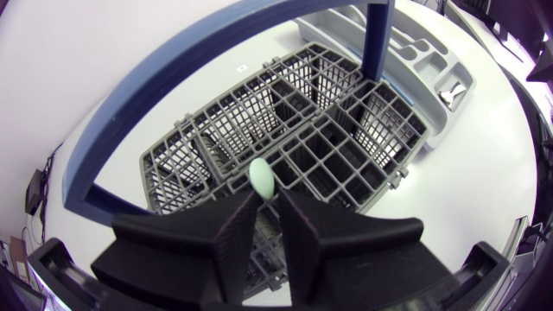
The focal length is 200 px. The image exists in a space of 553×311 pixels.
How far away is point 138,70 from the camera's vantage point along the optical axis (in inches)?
1.95

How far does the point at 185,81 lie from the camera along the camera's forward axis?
376mm

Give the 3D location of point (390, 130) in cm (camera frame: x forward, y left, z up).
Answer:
(12.8, -9.3, 0.8)

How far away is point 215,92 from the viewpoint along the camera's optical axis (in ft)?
1.122

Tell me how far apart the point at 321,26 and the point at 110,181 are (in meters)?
0.553

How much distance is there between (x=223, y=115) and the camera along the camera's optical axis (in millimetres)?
158

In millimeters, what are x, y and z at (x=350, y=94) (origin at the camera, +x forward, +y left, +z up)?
(146, -66, 37)

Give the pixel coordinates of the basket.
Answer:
[346,148]

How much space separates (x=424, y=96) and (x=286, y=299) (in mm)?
355

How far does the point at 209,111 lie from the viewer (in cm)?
16.5

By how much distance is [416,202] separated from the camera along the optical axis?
19.8 centimetres

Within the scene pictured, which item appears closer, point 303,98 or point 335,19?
point 303,98

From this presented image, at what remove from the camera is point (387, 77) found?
0.292 meters

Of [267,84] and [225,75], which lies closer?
[267,84]

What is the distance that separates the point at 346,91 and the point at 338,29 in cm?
28.5

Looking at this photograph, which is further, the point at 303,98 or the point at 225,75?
the point at 225,75

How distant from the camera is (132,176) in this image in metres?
0.290

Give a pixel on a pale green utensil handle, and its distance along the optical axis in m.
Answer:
[262, 176], 0.108 m

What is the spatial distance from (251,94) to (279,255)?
0.410 ft
